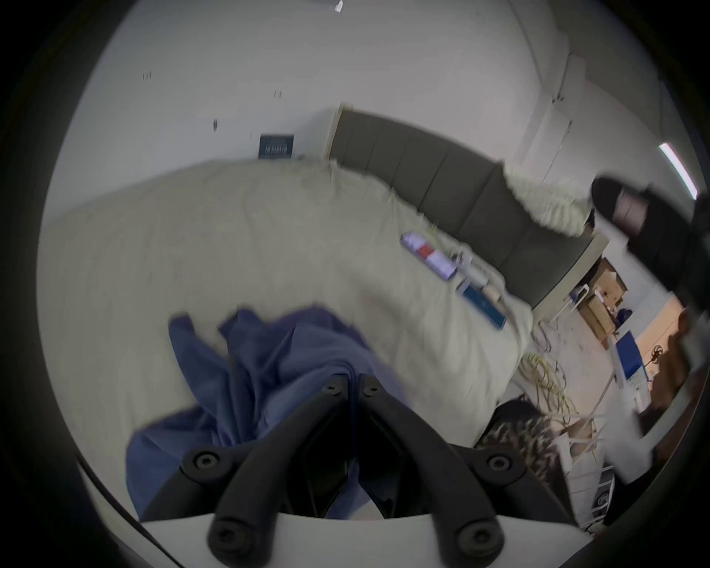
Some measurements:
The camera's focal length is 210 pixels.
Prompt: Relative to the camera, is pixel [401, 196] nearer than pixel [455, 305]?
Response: no

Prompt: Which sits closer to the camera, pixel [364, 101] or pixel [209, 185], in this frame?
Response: pixel [209, 185]

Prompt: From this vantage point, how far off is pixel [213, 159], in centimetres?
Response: about 69.5 centimetres

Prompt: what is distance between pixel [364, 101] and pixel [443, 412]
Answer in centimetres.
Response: about 141.1 centimetres

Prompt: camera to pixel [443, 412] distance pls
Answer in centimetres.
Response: about 25.4 centimetres

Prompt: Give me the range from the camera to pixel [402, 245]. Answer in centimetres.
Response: about 51.0 centimetres

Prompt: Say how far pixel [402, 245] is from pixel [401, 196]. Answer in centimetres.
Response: about 29.8 centimetres

